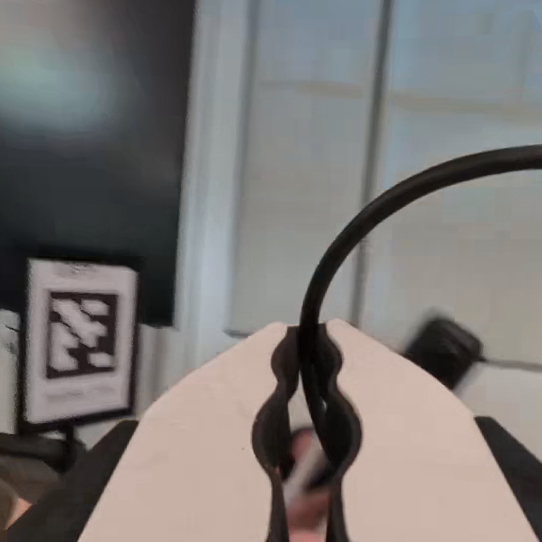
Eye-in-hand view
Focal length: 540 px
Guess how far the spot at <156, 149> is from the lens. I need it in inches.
63 in
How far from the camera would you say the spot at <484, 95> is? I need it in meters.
3.02 m
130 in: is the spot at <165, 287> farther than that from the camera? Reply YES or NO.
NO
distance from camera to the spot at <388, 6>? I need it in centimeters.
310 cm
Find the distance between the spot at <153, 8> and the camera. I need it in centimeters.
161 cm
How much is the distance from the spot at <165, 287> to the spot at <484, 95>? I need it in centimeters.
226 cm
